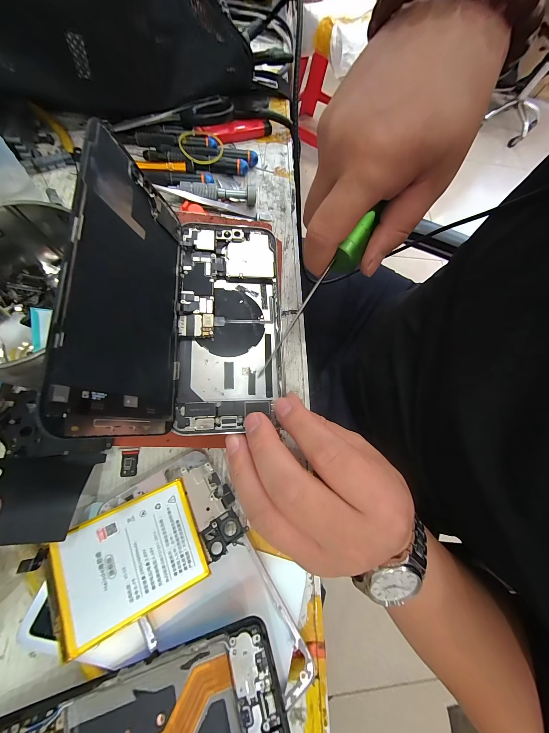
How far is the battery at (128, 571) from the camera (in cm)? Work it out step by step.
Edges: (53, 608), (194, 520)
True size ≈ 10.0 cm
Apparent size = sqrt((194 - 53)^2 + (608 - 520)^2) = 166 px
Focal length ≈ 250 px
Depth = focal length * true size / apparent size = 250 * 10.0 / 166 = 15.1 cm
